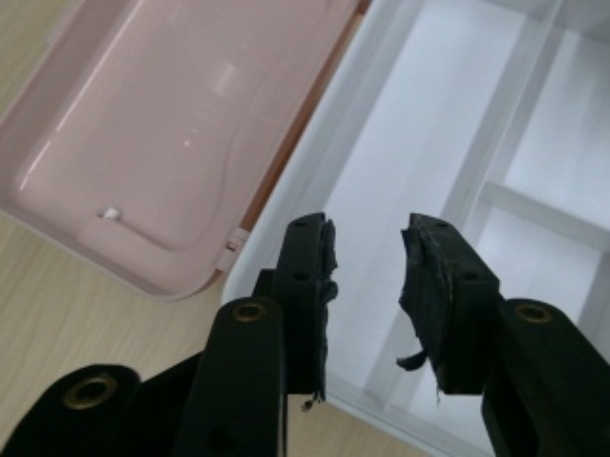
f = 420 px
What's the distance to the point at column 595, row 191 from the camera position? In centimetres, please. -> About 18.4 cm.
What's the distance to the point at column 431, row 296 from the camera position? In centimetres, please. -> About 8.5 cm.
What's the distance to the point at column 185, row 208 from the camera position? In centimetres, please. -> About 22.2 cm.
